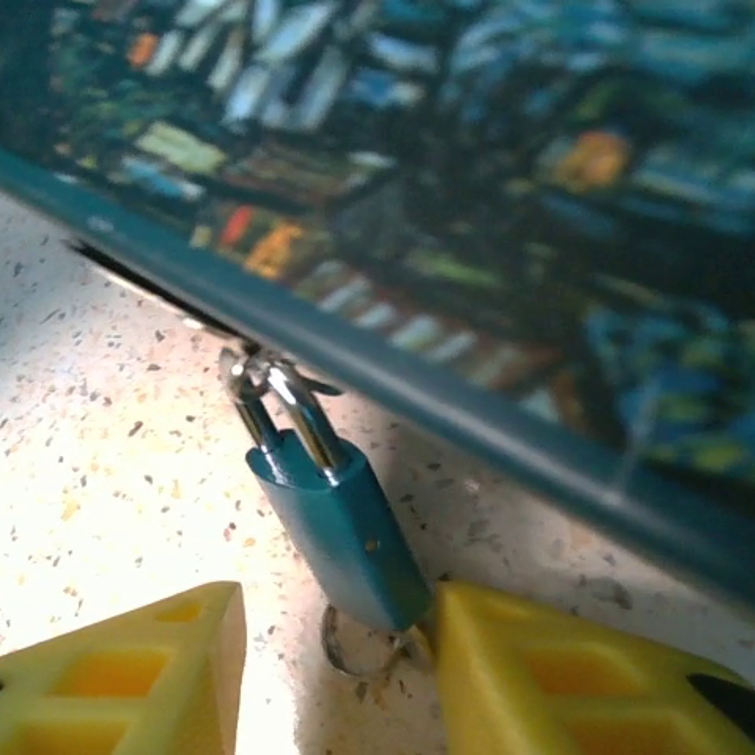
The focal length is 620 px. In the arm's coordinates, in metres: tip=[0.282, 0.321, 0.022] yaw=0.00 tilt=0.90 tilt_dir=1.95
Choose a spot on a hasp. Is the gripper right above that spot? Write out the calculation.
Hasp: pixel (236, 375)
Where the gripper would land: (338, 612)
Offset right in the image ≈ 0.002 m
Offset up in the image ≈ 0.027 m
Image right, in the arm's axes = (cos(yaw), sin(yaw)) = (cos(0.00), sin(0.00)) = (1.000, 0.000)
Image up, in the arm's axes = (-sin(yaw), cos(yaw)) = (0.000, 1.000)
Move = offset right × image right + offset up × image up = 0.002 × (1.000, 0.000) + 0.027 × (0.000, 1.000) = (0.002, 0.027) m
Target = tip + move = (0.282, 0.321) + (0.002, 0.027) = (0.284, 0.348) m
Length of the move = √(0.002² + 0.027²) = 0.027 m
Lined up (within 0.02 m)? 0.027 ≥ 0.02, so no
